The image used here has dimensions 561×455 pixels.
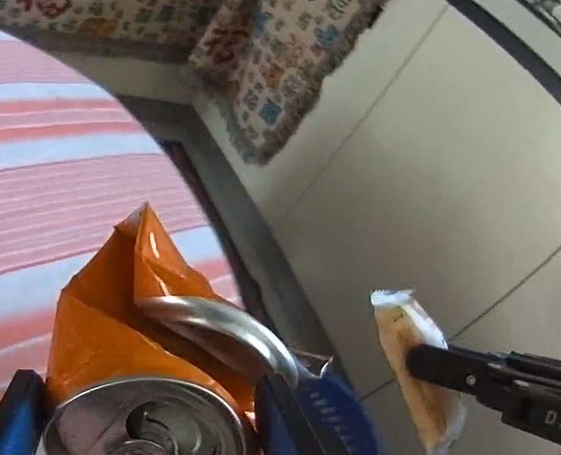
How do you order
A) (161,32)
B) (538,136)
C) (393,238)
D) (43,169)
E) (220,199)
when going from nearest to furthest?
(43,169), (538,136), (393,238), (161,32), (220,199)

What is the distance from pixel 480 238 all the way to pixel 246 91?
579 millimetres

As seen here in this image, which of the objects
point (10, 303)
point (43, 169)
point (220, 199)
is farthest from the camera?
point (220, 199)

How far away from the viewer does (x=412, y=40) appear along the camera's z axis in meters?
0.762

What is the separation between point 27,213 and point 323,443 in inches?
9.53

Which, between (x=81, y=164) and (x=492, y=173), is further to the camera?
(x=492, y=173)

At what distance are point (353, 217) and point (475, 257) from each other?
0.848 feet

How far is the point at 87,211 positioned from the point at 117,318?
0.657 feet

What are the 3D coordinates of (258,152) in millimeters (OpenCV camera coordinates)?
(-44, -161, 1004)

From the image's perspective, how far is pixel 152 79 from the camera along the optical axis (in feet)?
3.400

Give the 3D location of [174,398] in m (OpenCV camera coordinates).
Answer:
(-0.023, 0.039, 0.100)

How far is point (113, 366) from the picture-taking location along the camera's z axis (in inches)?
3.83

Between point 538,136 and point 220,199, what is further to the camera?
point 220,199

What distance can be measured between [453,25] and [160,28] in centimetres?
62.7

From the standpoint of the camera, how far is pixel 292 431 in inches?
3.53

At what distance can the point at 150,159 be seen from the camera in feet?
1.203

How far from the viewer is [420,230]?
0.782 meters

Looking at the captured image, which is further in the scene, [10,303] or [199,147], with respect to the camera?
[199,147]

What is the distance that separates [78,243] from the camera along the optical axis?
264 millimetres

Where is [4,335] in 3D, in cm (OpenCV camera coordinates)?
(-13.4, 5.4, 19.6)

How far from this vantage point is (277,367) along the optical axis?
4.61 inches

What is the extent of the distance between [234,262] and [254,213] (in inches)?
4.84

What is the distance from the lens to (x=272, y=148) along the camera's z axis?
3.262ft
